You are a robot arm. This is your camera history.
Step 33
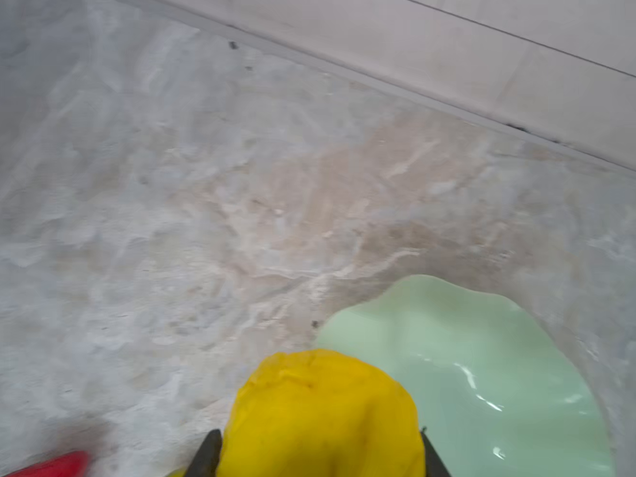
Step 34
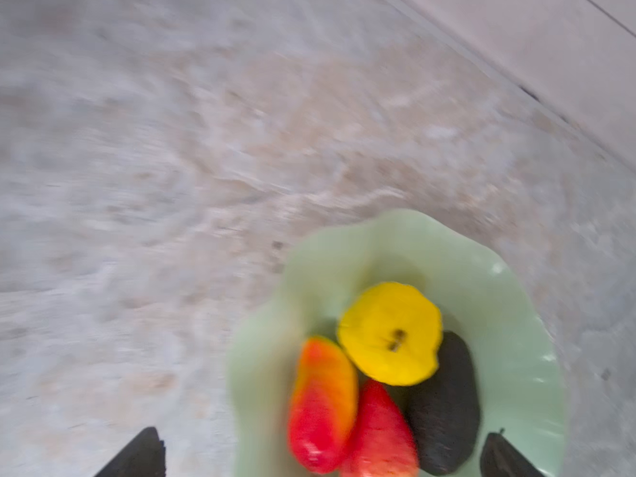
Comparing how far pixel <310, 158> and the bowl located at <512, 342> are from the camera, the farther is pixel <310, 158>.
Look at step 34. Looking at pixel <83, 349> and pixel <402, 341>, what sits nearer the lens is pixel <402, 341>.
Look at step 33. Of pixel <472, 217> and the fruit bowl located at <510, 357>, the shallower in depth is the fruit bowl located at <510, 357>.
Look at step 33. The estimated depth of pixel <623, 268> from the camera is 30.6 cm.
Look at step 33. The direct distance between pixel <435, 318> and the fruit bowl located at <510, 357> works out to 6.7 cm.
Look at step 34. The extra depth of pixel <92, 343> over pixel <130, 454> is 16.1 cm.
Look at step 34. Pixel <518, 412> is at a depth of 21.0 cm.
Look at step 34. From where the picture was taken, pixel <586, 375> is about 27.6 cm away.
